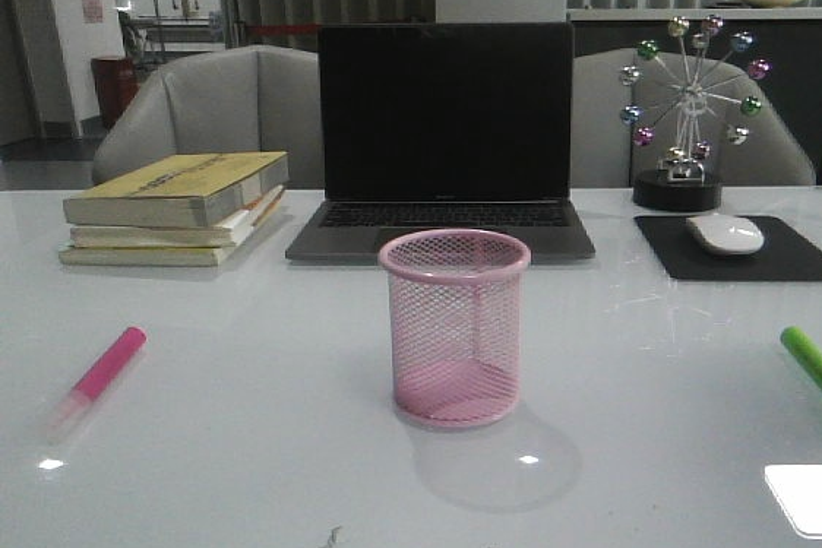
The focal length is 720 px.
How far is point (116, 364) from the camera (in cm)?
48.5
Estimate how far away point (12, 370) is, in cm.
50.8
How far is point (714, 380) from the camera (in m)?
0.49
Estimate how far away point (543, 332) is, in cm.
56.5
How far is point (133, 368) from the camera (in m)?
0.50
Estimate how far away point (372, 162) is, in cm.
87.6
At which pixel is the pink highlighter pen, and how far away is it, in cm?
(127, 344), 51.2 cm
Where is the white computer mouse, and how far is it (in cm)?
(721, 233), 70.2 cm
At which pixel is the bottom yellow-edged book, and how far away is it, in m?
(104, 255), 0.696 m
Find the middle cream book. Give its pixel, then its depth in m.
(227, 233), 0.696 m
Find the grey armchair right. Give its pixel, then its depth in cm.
(634, 111), 114.4 cm
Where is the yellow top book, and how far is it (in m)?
(180, 195), 0.694 m
